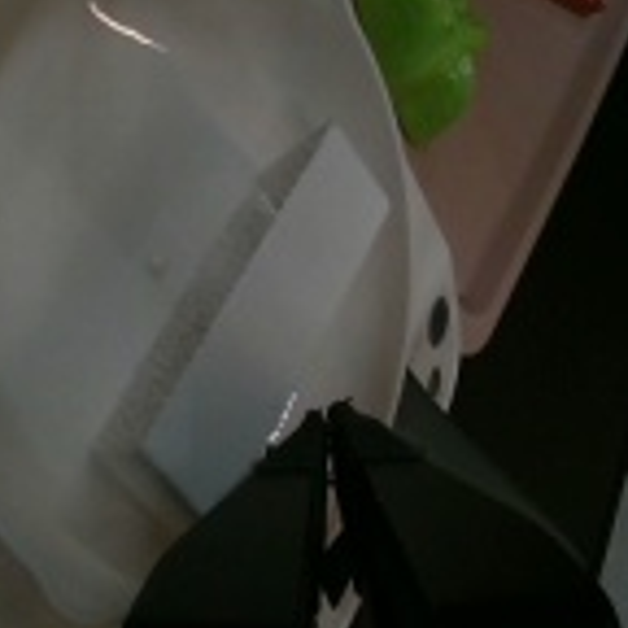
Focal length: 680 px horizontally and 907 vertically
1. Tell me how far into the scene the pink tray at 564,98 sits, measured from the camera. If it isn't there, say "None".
~324 mm
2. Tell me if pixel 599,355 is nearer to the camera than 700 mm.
yes
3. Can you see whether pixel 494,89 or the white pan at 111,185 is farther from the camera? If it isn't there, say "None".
pixel 494,89
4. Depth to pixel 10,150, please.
~134 mm
